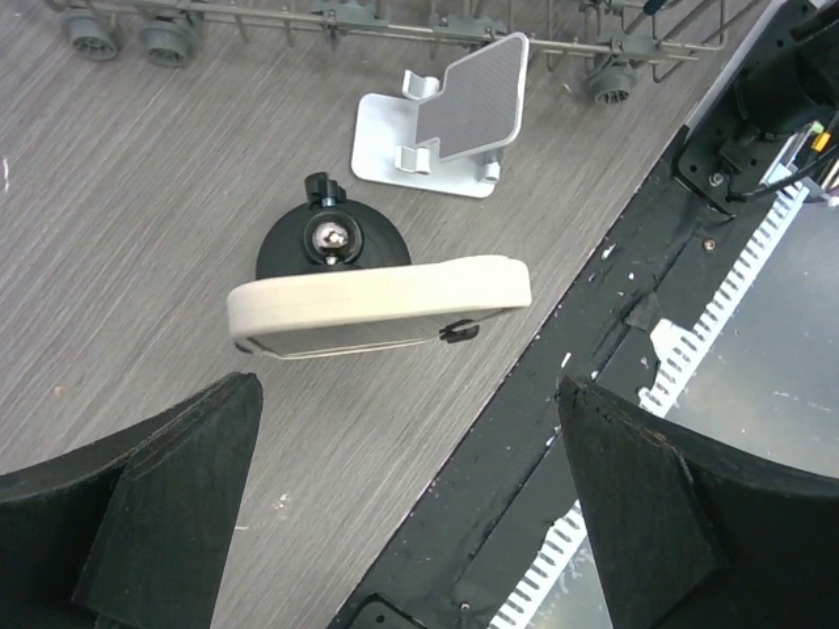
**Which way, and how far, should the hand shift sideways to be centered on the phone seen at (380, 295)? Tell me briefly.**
Probably 0.6 centimeters to the left.

